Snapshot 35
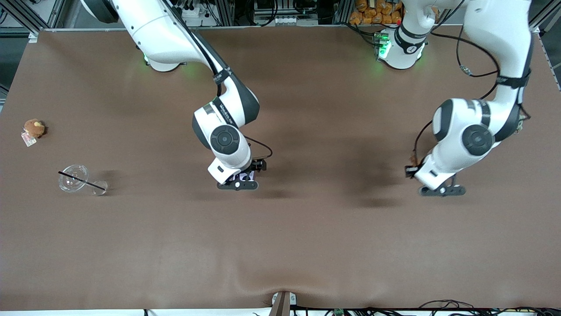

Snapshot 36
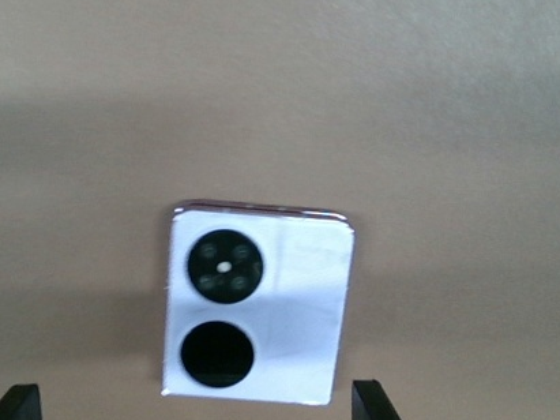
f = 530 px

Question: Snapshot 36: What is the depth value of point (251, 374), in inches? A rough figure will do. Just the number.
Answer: 9

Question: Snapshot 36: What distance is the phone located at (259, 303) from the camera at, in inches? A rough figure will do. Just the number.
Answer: 8

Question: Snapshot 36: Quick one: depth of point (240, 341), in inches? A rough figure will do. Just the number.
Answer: 9

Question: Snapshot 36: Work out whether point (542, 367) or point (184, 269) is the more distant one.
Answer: point (542, 367)

